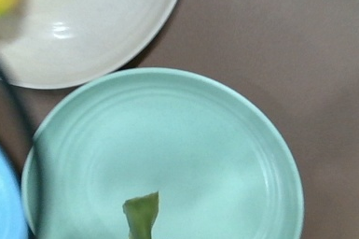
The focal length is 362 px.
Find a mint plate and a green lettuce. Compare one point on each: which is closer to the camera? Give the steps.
Mint plate: pixel (183, 156), depth: about 25.3 cm
Green lettuce: pixel (143, 228), depth: about 15.5 cm
Compare the depths: 15.5 < 25.3
Closer: green lettuce
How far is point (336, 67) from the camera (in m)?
0.234
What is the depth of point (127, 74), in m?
0.230
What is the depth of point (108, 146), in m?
0.263
